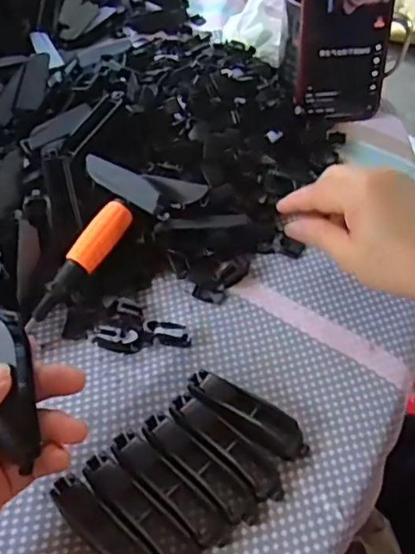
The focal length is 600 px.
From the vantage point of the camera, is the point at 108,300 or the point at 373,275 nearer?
the point at 373,275

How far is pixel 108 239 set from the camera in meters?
0.399

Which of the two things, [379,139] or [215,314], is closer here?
[215,314]

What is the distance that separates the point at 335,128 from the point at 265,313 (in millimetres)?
220

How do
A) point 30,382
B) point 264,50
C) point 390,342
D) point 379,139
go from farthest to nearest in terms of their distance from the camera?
point 264,50, point 379,139, point 390,342, point 30,382

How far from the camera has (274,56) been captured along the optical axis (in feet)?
1.974

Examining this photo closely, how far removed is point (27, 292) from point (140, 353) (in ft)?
0.271

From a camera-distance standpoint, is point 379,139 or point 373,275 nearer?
point 373,275

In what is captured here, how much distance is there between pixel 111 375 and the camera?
0.364 metres

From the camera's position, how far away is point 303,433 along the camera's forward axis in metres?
0.339

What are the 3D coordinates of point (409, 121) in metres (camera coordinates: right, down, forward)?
(0.701, -0.541, 2.041)

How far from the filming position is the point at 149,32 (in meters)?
0.658

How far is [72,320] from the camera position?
387 mm

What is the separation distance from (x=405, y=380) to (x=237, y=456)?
4.54 inches

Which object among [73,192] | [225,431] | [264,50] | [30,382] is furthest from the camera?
[264,50]

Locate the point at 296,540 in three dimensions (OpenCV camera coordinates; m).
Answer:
(0.045, 0.133, 0.304)

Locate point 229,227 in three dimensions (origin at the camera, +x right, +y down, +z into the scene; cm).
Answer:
(1.6, -3.6, 42.7)

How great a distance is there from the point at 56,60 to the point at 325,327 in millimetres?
352

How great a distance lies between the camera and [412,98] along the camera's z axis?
2013 millimetres

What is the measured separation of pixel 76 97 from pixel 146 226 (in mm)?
131

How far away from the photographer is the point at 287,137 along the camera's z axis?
488mm

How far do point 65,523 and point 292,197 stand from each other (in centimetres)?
23.5

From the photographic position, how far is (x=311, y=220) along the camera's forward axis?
0.381 meters
